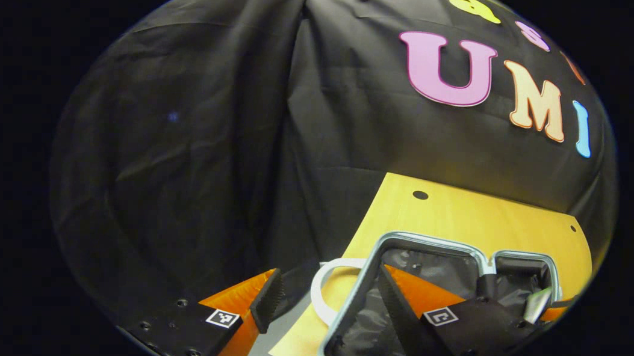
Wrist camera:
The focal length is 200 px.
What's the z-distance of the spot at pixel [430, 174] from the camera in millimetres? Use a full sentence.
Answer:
The camera sees the spot at pixel [430, 174] at a depth of 622 millimetres.
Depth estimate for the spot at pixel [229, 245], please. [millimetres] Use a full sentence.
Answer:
The spot at pixel [229, 245] sits 532 millimetres from the camera.
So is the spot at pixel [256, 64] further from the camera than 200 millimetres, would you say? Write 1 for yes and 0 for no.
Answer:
1
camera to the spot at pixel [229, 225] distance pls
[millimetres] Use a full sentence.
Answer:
The z-distance from the camera to the spot at pixel [229, 225] is 528 millimetres.
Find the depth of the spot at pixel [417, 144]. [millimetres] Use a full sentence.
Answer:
In this image, the depth of the spot at pixel [417, 144] is roughly 598 millimetres.
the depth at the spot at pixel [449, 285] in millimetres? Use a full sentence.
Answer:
The camera's distance to the spot at pixel [449, 285] comes out to 210 millimetres.
